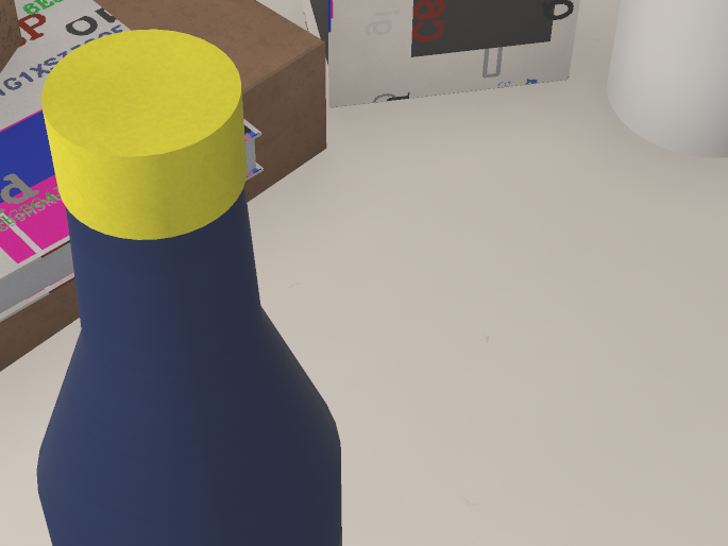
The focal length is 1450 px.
### Which has the lower depth value, the surface at (261,514) or the surface at (149,37)?
surface at (149,37)

### Say the depth of the bottle at pixel (176,354). Use mm. No need to be exact.
240

### How far back from the surface at (163,232) is the surface at (530,523) along the optical axis, in mm? No need to be exact.
220

### Give me the depth of the surface at (60,334). Use mm. No need to be exact.
491

### In this picture, how far from the camera is the surface at (351,15), in mm? No need to be exact.
542

### Give me the range from the camera to the surface at (545,28). Use mm. No need to be exact.
564

### Distance between the surface at (149,37) and the bottle at pixel (176,354) please
Use mm. No need to be exact.
52

